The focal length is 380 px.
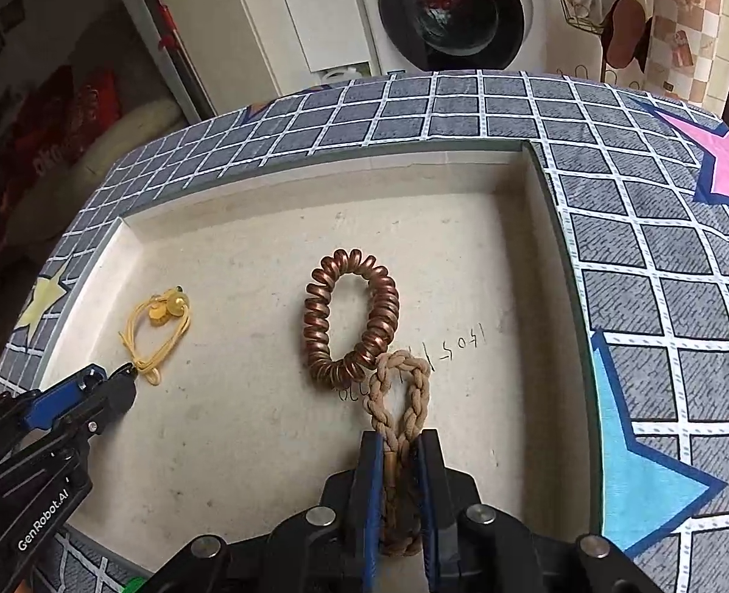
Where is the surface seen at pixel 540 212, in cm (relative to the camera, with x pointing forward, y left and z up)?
(15.1, -7.7, 4.0)

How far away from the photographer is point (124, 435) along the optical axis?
6.29 inches

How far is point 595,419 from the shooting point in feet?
0.279

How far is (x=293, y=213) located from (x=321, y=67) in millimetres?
1312

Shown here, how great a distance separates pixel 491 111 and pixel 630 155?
4.42 inches

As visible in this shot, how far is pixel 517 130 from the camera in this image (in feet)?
0.777

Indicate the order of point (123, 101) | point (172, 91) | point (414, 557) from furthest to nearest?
point (123, 101)
point (172, 91)
point (414, 557)

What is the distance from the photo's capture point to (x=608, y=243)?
159mm

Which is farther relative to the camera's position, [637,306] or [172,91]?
[172,91]

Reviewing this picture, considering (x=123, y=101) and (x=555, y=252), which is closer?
(x=555, y=252)

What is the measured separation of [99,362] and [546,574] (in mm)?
260

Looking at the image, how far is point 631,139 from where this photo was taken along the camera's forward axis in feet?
0.690

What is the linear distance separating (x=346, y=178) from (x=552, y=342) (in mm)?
139

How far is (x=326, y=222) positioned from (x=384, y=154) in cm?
5.0

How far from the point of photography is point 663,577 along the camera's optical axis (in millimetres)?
69

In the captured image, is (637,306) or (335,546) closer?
(335,546)

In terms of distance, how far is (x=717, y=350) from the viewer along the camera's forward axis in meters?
0.110

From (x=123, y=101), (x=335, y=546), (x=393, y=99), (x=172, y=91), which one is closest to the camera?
(x=335, y=546)

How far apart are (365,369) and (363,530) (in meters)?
0.076

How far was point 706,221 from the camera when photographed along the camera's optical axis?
0.497ft

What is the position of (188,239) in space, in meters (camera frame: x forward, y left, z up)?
(0.243, 0.124, 0.043)

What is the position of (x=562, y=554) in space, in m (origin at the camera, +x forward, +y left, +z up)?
(0.056, -0.041, -0.053)

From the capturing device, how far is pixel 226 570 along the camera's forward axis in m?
0.058
